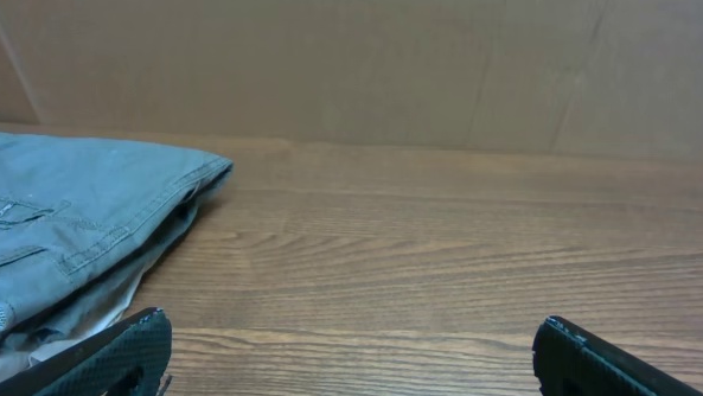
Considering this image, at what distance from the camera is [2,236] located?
0.844 ft

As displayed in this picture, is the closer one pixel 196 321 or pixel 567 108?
pixel 196 321

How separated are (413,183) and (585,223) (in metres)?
0.211

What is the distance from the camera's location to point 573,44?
53.8 centimetres

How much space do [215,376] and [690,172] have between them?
2.447ft

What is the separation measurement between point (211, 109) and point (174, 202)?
29.8cm

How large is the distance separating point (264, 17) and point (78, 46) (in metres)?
0.261

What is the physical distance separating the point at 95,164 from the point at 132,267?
5.05 inches

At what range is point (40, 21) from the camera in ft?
1.651

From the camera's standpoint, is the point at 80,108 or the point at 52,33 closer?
the point at 52,33

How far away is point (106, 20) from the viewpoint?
0.506 meters

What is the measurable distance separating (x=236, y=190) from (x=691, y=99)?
69.8 centimetres

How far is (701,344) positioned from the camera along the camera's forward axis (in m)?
0.310

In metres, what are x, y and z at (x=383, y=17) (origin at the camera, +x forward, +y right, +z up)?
(0.512, 0.043, 0.243)

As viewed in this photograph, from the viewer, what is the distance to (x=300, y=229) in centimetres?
40.6

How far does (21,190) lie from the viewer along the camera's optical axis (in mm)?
328

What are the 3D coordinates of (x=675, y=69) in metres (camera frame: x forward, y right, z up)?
(0.563, 0.484, 0.192)

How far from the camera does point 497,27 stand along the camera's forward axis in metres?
0.523

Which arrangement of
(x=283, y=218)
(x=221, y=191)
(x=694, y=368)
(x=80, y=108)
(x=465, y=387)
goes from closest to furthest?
(x=465, y=387) < (x=694, y=368) < (x=283, y=218) < (x=221, y=191) < (x=80, y=108)

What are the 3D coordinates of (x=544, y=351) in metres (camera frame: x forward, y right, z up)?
(0.092, 0.046, -0.037)

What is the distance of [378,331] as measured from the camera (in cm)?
30.0

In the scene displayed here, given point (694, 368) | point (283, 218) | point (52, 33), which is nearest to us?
point (694, 368)

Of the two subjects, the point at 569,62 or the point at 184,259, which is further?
the point at 569,62
